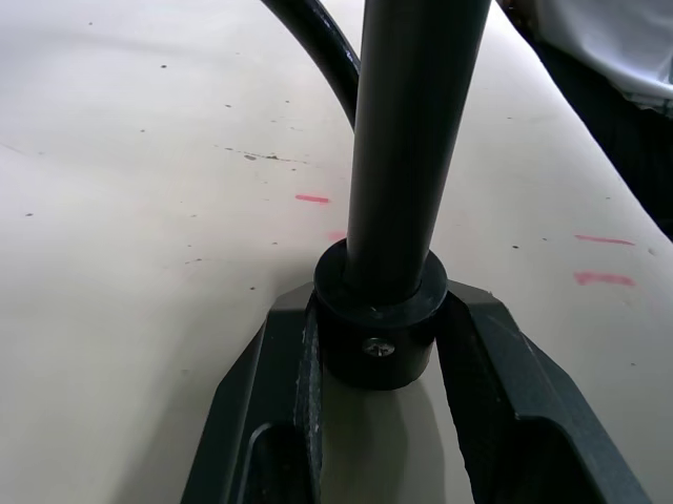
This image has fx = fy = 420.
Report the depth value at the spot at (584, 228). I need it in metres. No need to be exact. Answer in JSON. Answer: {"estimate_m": 0.15}
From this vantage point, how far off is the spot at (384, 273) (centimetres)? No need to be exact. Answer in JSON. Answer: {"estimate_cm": 8}
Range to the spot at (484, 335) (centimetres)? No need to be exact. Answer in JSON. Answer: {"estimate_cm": 7}
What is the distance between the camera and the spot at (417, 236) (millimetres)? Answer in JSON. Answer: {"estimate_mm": 71}
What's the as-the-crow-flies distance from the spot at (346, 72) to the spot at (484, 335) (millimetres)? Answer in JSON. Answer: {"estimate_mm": 54}
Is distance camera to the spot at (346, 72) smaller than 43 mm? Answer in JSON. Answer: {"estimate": false}
